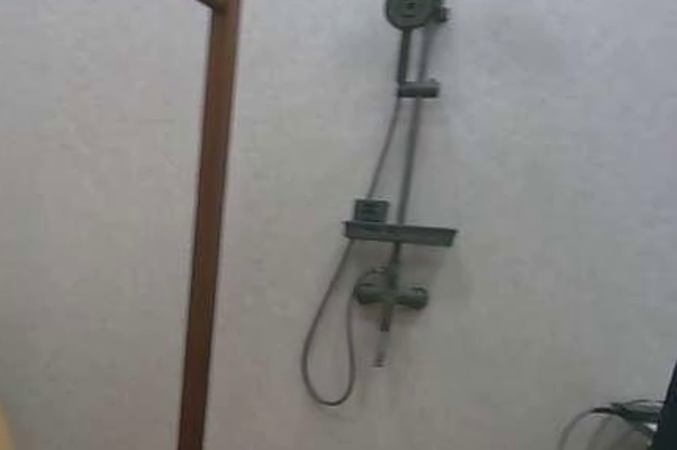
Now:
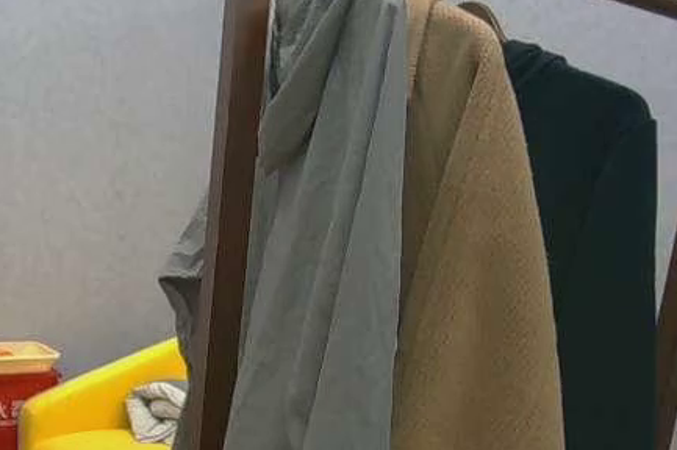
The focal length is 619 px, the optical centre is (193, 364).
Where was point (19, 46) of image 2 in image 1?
out of view
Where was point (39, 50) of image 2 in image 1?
out of view
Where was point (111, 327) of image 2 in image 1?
out of view
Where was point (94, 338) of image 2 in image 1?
out of view
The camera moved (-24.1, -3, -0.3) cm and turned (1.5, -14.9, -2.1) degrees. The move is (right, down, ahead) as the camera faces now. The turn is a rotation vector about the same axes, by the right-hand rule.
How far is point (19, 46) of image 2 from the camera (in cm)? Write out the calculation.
Match in image 1: out of view, so can't triangulate
Depth by eye ~ 185.3 cm
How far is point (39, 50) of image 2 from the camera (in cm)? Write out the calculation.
Match in image 1: out of view, so can't triangulate
Depth by eye ~ 189.3 cm
